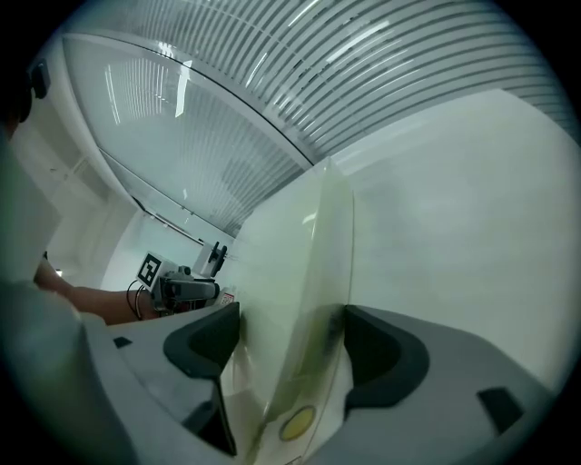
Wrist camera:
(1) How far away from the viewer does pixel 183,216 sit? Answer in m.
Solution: 1.138 m, roughly.
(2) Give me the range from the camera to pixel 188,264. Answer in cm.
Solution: It's 229.1 cm away.
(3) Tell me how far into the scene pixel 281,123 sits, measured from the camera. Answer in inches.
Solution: About 12.0 in.
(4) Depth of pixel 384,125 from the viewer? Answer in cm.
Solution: I'd say 22.6 cm.
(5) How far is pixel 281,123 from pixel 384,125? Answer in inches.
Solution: About 9.9 in apart.
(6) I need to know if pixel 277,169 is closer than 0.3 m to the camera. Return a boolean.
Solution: False
